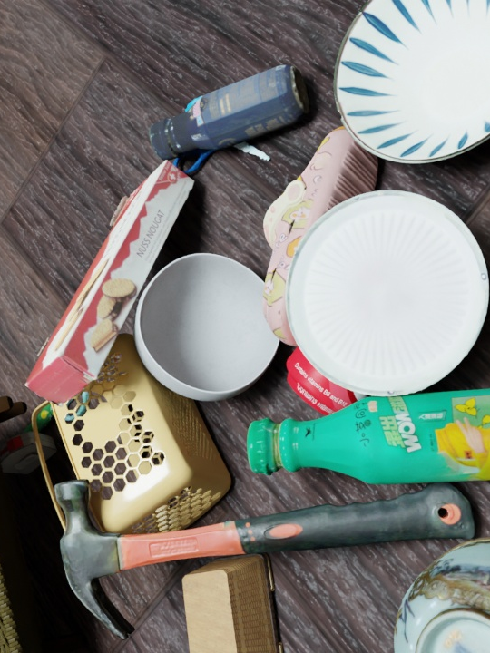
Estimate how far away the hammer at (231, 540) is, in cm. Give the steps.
Edges: (64, 529), (474, 534)
Actual size across the line of sight ≈ 33.1 cm
Apparent size = √((474 - 64)² + (534 - 529)²) = 410 px
Focal length ≈ 830 px
Depth = focal length × actual size / apparent size = 830 × 33.1 / 410 = 67.0 cm
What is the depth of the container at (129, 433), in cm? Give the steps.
Edges: (116, 337), (202, 515)
Actual size across the line of sight ≈ 18.9 cm
Apparent size = √((202 - 116)² + (515 - 337)²) = 198 px
Depth = focal length × actual size / apparent size = 830 × 18.9 / 198 = 79.2 cm
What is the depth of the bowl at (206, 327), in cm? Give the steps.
Edges: (206, 252), (206, 401)
Actual size across the line of sight ≈ 13.8 cm
Apparent size = 401 - 252 = 149 px
Depth = focal length × actual size / apparent size = 830 × 13.8 / 149 = 76.9 cm
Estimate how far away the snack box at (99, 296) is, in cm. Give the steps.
Edges: (172, 162), (50, 400)
Actual size across the line of sight ≈ 25.2 cm
Apparent size = √((172 - 50)² + (400 - 162)²) = 267 px
Depth = focal length × actual size / apparent size = 830 × 25.2 / 267 = 78.3 cm
